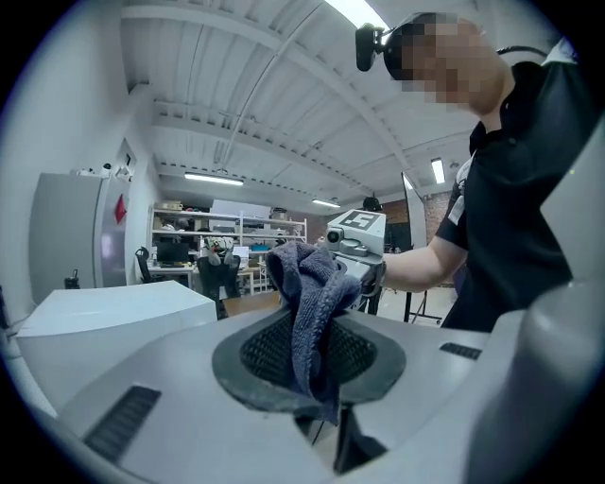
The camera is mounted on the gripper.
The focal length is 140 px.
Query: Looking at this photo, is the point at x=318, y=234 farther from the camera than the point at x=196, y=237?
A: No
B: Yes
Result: B: Yes
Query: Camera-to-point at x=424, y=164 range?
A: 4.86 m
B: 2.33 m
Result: B: 2.33 m
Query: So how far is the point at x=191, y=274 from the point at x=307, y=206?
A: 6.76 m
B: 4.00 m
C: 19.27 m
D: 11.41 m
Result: B: 4.00 m
